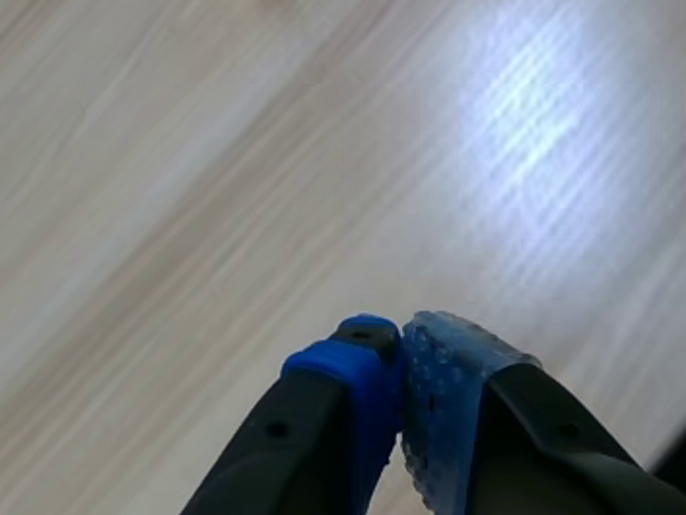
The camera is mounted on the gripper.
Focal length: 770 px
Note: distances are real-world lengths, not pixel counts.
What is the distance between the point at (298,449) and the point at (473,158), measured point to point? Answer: ~20.9 centimeters
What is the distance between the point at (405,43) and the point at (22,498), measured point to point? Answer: ~23.4 centimeters
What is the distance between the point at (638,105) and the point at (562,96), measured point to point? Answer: ~2.6 centimeters
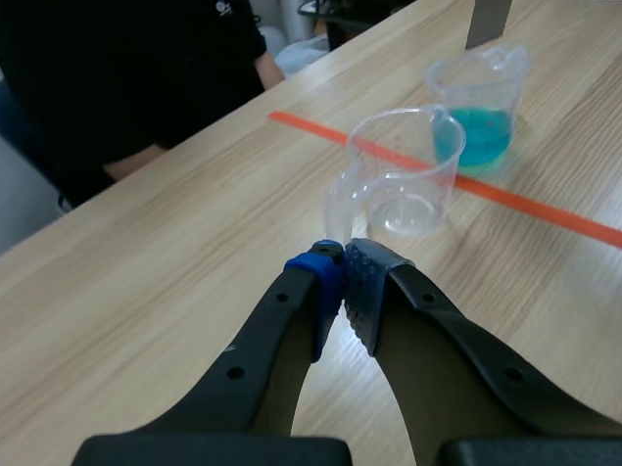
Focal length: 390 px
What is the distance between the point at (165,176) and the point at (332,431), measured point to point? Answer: ~38.2 centimeters
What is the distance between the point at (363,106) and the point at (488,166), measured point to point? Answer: ~20.1 centimeters
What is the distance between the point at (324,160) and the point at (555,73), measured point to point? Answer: ~32.7 centimeters
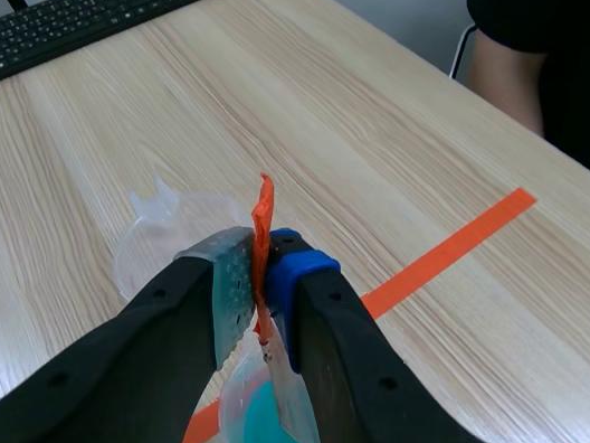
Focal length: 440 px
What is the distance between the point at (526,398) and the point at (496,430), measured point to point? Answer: ~3.3 centimeters
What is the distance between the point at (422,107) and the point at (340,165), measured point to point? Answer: ~12.0 centimeters
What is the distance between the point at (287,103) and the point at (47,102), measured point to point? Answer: ~29.4 centimeters
